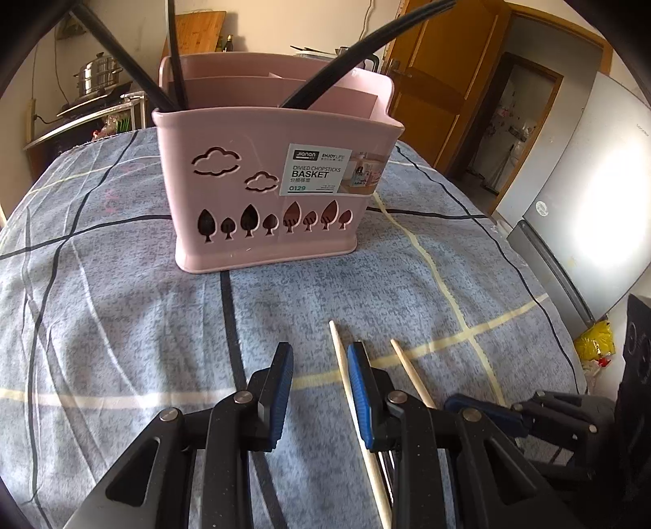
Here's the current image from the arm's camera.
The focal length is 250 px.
1. how far away is the smooth pink plastic basket at [261, 195] from point [365, 228]
Roughly 117 mm in a straight line.
2. Tell me the distance from the viewpoint to the smooth pink plastic basket at [261, 195].
I'd estimate 137 mm.
3. Relative to the camera, is point [156, 293] farther off than point [154, 188]?
No.
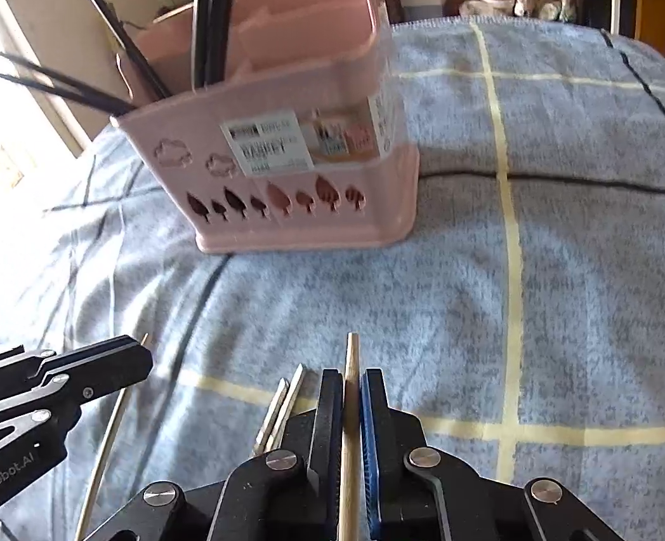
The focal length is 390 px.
4. how far away is point [455, 434] from the blue cloth at [603, 271]
Roughly 108 mm in a straight line.
5. Tell me the distance from the viewpoint to the blue cloth at [603, 271].
I'd estimate 159 mm.
6. Relative to the camera, is point [257, 79] farther off than point [110, 456]?
No.
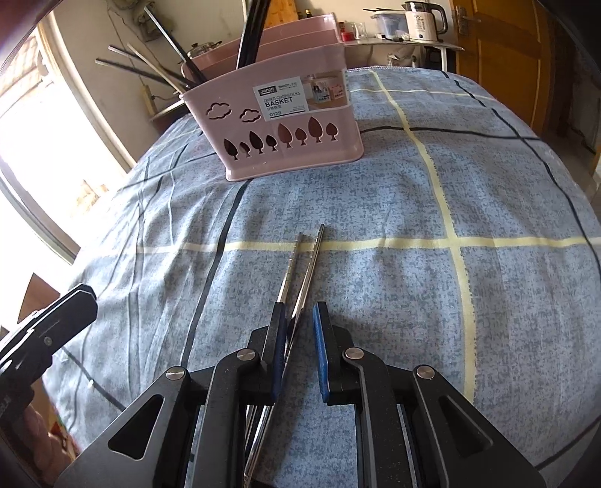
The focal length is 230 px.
7. how far away is point [465, 310] from the pink divided chopstick basket at [232, 116]
Roughly 223 mm in a straight line.
8. Tell me the distance from the viewpoint to point [201, 158].
I'd estimate 284 mm.
9. Relative to the camera, is point [303, 392] farther off than the pink divided chopstick basket at [232, 116]?
No.
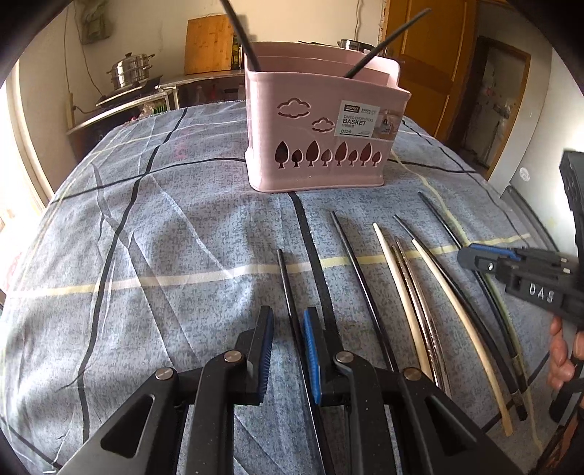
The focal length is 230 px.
10. how far away is the pink basket at [321, 109] from point [321, 440]
Roughly 219 mm in a straight line.
11. Tell me the distance from the viewpoint to the pink basket at [321, 109].
I'd estimate 149 mm.
12. Relative to the camera, is point [246, 239] farther off than point [177, 85]?
No.
